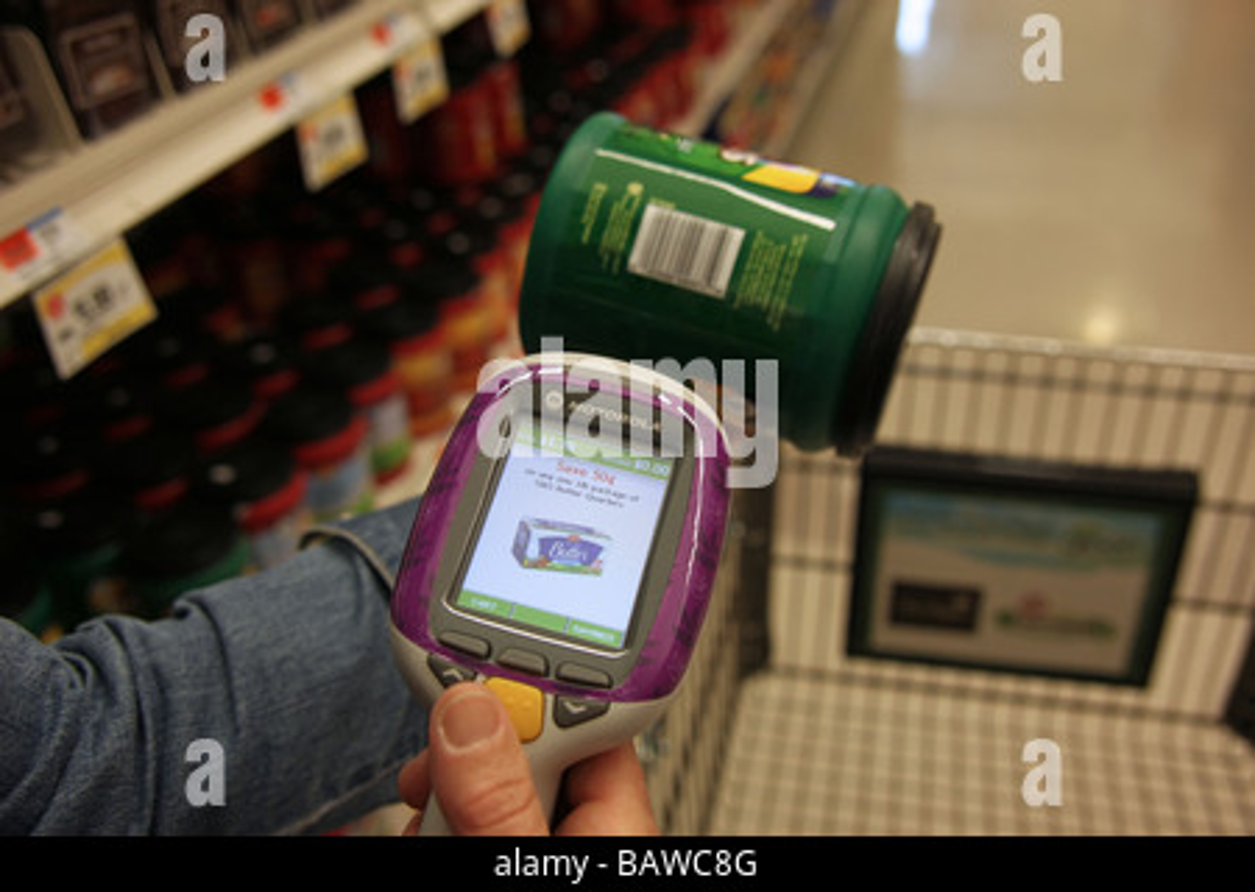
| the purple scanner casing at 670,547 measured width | 10 centimetres |
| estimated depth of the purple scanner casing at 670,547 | 49 centimetres |
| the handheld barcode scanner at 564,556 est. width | 9 centimetres |
